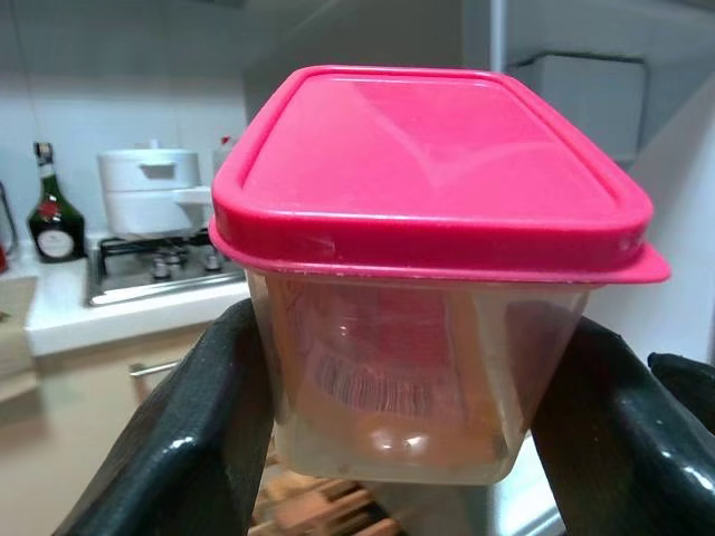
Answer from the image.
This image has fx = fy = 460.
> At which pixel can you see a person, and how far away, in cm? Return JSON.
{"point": null, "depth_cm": null}
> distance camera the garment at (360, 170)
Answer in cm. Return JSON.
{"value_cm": null}
